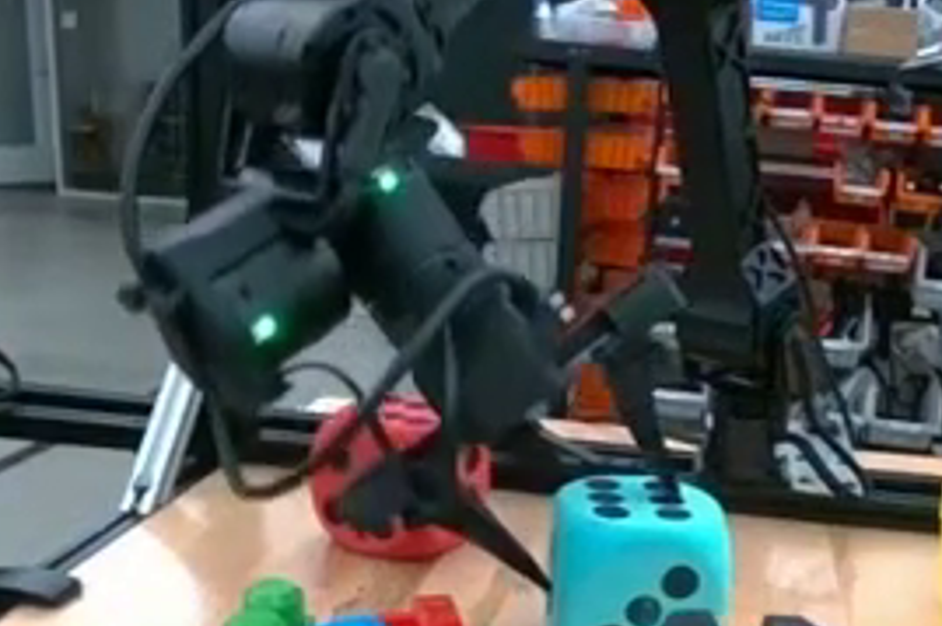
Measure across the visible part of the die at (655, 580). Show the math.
Physical span ≈ 8.0 cm
Edges: (555, 580), (730, 580)
Span in the image = 730 - 555 = 175 px
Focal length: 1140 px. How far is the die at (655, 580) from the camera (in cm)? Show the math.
Depth = focal length · physical span / span in the image = 1140 · 8.0 / 175 = 52.1 cm
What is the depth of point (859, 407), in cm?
240.0
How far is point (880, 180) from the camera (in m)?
2.287
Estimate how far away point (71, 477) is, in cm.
310.0
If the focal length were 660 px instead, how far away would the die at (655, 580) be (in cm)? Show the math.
Depth = focal length · physical span / span in the image = 660 · 8.0 / 175 = 30.2 cm
